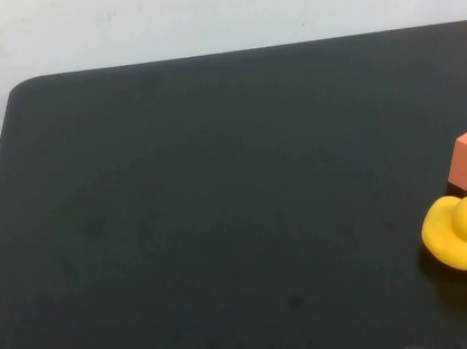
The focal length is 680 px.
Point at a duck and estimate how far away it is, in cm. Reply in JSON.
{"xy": [465, 233], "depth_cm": 43.1}
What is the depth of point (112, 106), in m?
0.653
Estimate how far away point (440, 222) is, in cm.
44.8
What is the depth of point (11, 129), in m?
0.638
